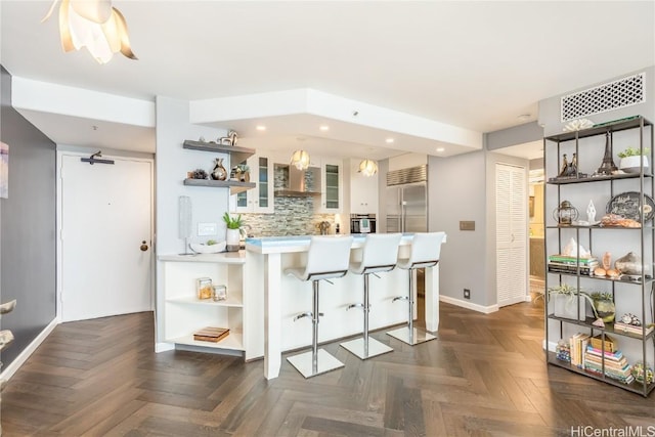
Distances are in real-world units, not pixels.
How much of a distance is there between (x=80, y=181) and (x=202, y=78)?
2.44m

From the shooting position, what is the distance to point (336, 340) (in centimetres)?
320

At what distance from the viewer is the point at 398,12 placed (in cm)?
179

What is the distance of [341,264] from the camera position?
8.41 ft

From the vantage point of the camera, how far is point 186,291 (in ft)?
9.87

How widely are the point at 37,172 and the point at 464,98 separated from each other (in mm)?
4281

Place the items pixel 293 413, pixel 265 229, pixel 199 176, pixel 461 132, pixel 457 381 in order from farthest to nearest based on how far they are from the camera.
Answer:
pixel 265 229 > pixel 461 132 > pixel 199 176 > pixel 457 381 > pixel 293 413

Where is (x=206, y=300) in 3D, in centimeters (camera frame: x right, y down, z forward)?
(-112, 76, 290)

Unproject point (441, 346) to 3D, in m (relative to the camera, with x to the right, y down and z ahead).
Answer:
(1.11, 1.24, 3.04)

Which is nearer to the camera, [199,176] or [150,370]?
[150,370]

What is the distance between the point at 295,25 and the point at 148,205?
3.38m

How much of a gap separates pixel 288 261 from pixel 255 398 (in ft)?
3.79

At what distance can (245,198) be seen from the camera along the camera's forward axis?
4.92m

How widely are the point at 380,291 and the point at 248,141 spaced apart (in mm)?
2670

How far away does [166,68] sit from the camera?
2.44 m

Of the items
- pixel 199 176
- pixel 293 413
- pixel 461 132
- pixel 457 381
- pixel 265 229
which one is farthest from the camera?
pixel 265 229

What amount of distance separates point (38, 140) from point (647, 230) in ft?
18.0

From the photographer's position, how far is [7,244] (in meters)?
2.46

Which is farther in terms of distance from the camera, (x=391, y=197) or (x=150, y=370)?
(x=391, y=197)

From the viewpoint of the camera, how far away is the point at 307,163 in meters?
3.94

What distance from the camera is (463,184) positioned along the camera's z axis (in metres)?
4.41

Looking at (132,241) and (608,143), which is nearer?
(608,143)

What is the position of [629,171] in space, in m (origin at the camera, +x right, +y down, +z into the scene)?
(2.23, -0.35, 2.31)
